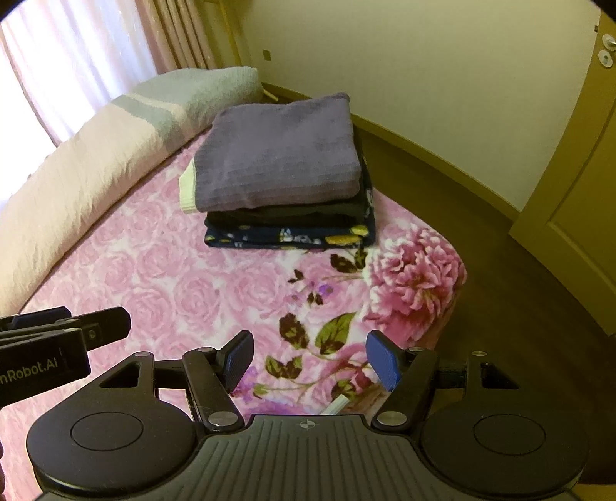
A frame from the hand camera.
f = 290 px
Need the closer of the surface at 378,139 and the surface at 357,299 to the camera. The surface at 357,299
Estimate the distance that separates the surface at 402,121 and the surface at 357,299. Approximately 120.9 cm
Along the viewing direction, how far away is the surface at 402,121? Approximately 128.4 cm
